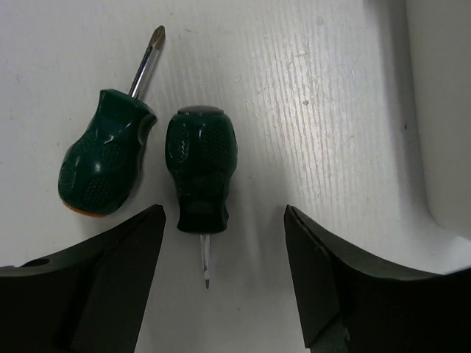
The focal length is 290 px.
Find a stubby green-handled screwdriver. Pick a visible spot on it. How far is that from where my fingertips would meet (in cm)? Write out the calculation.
Where the fingertips would meet: at (223, 213), depth ≈ 14.9 cm
Stubby green-handled screwdriver: at (100, 168), depth ≈ 13.1 cm
Forward = object depth - fingertip depth = 13.1 - 14.9 = -1.8 cm
Right of the fingertips ≈ -5.6 cm
Down from the fingertips ≈ -2.2 cm
Distance = √(forward² + right² + down²) = √((-1.8)² + (-5.6)² + (-2.2)²) = 6.3 cm
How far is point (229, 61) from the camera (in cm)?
14.9
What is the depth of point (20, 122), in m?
0.158
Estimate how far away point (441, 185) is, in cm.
14.3
